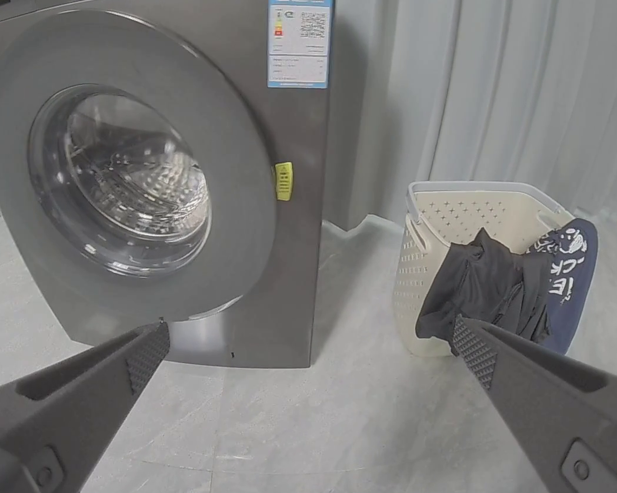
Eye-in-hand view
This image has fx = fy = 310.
I'd like the distance from the camera to the black garment at x=481, y=294. Measure in cm. Reply in plain English. -> The range from the camera to the black garment at x=481, y=294 is 46.9 cm.
Could you estimate how far the point at x=64, y=148 is from the camera (cm)? Reply in plain English. -> The estimated depth of the point at x=64, y=148 from the camera is 40.7 cm.
Estimate the distance that separates the basket at x=466, y=234 and the point at x=262, y=46. Measure in cm. Reply in plain English. -> Measured in 3D, the distance from the basket at x=466, y=234 to the point at x=262, y=46 is 71.0 cm.
Does the point at x=573, y=20 lie farther from the camera than the point at x=140, y=6? (yes/no) -> yes
How far from the camera would you say the basket at x=466, y=234 is (cm)? Reply in plain English. -> The distance from the camera to the basket at x=466, y=234 comes out to 77.3 cm.
Which is the more faraway one, the point at x=227, y=6 or the point at x=463, y=212? Reply in plain English. -> Comparing the point at x=463, y=212 and the point at x=227, y=6, the more distant object is the point at x=463, y=212.
